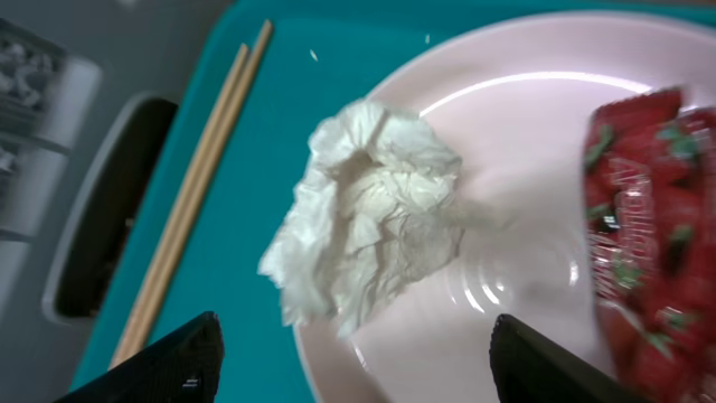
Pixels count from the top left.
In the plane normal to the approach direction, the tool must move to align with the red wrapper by nine centimetres to the right and four centimetres up.
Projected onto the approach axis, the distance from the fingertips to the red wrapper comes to four centimetres.
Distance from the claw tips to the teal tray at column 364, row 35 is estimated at fifteen centimetres.
